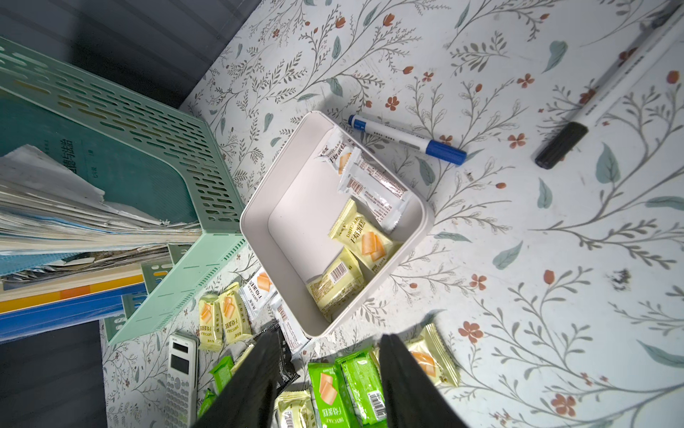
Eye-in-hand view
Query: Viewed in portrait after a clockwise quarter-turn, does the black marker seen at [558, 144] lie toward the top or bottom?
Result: bottom
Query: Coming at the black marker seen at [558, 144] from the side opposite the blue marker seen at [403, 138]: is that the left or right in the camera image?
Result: right
